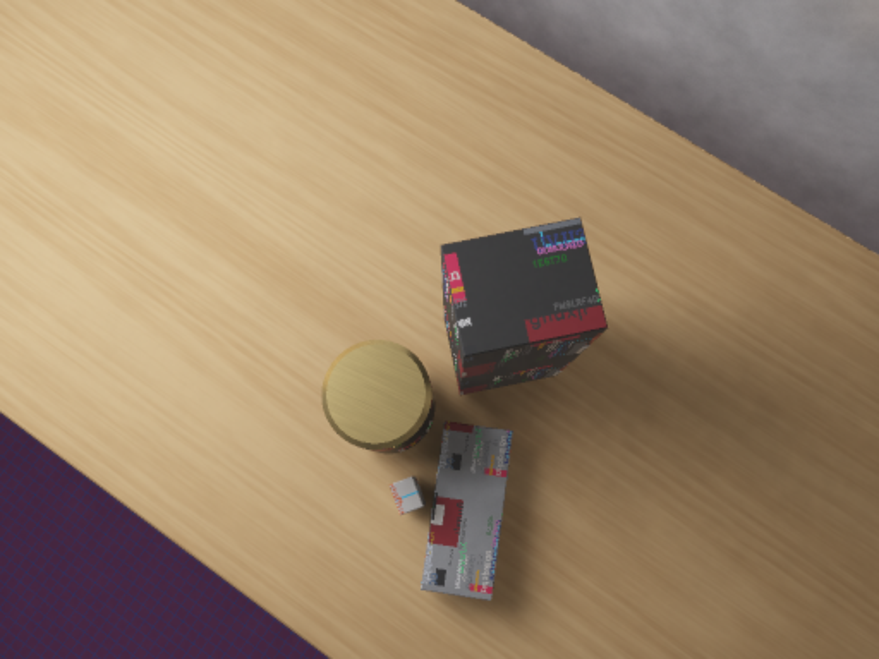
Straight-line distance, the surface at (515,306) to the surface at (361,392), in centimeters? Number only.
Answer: 14.0
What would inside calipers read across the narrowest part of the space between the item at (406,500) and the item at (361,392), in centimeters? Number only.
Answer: 2.2
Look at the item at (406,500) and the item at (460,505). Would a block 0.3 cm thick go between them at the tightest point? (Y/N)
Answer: Y
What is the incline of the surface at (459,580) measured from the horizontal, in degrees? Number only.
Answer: 0
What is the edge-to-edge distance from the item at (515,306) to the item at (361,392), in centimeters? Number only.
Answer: 2.1
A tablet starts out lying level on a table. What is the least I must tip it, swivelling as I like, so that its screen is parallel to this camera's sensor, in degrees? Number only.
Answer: 11
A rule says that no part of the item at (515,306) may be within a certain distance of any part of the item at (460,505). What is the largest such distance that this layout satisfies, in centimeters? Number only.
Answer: 2.4
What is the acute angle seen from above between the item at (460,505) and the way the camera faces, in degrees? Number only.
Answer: 13
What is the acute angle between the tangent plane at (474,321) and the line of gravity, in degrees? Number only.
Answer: 90
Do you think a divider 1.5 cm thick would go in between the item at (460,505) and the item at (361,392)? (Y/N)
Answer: N
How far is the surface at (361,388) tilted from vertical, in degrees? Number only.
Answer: 90
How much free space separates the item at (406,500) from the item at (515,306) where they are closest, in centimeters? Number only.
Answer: 7.3
